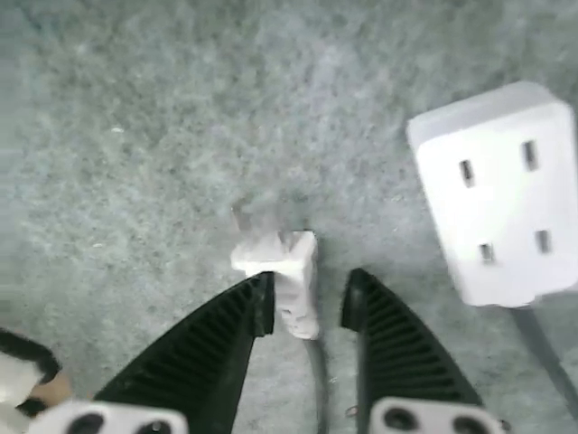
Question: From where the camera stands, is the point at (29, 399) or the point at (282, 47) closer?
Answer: the point at (282, 47)

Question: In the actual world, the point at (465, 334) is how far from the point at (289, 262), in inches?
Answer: 2.4 in

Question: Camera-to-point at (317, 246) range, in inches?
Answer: 4.8 in

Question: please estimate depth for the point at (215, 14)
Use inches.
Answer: 3.6 in

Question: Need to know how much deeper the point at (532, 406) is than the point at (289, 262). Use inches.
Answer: 1.0 in

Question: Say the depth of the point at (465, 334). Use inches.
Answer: 5.1 in

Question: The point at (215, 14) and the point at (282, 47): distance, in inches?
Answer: 0.6 in

